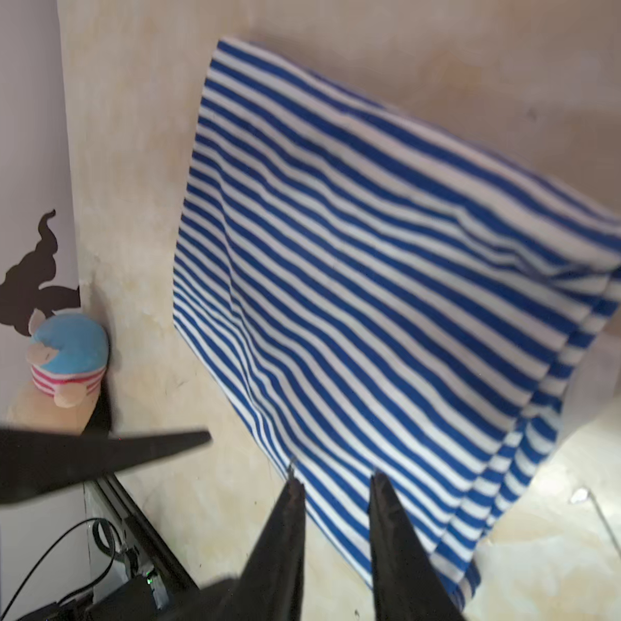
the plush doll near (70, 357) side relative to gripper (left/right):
left
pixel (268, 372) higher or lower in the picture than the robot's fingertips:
higher
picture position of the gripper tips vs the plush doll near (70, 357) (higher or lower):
lower
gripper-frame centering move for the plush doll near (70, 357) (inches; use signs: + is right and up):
(-11.1, -5.4)
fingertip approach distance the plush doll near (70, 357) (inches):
9.7
